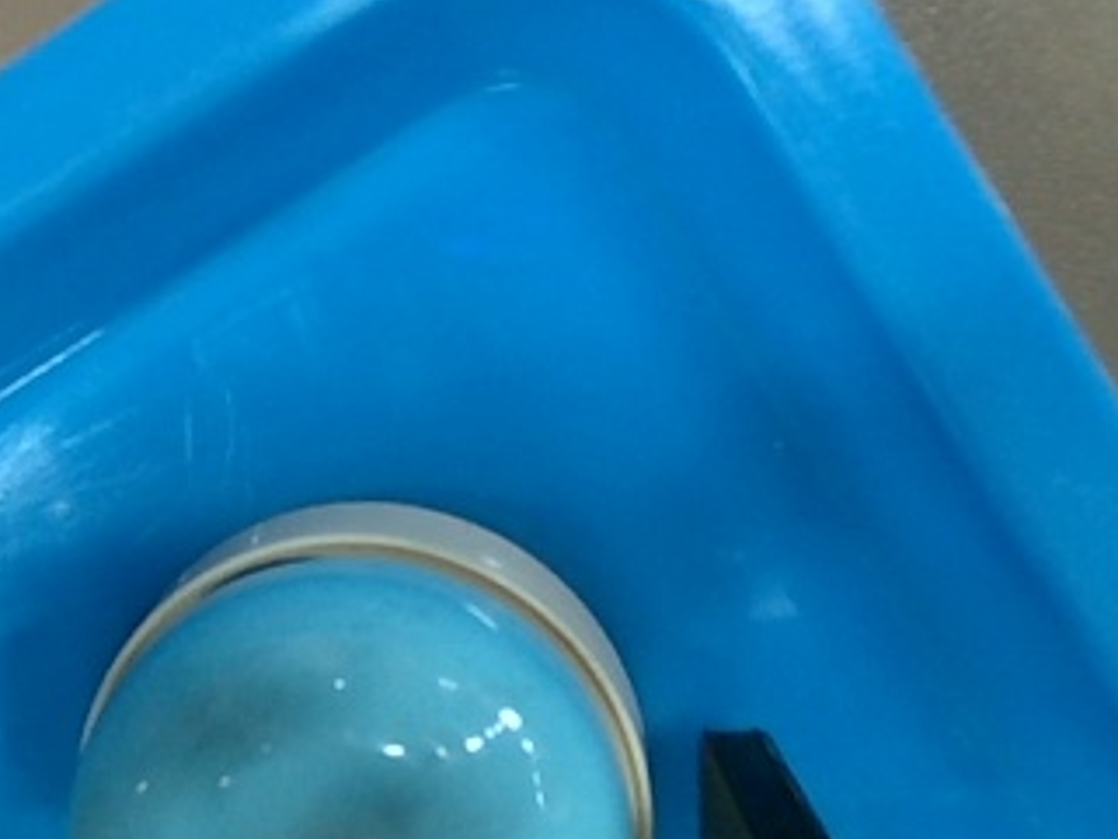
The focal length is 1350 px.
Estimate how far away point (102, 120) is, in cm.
12.7
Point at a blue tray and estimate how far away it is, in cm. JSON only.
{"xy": [907, 269], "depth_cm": 12.3}
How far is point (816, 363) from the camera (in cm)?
14.4
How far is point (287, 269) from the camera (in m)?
0.158
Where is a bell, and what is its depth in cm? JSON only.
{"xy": [356, 826], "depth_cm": 12.6}
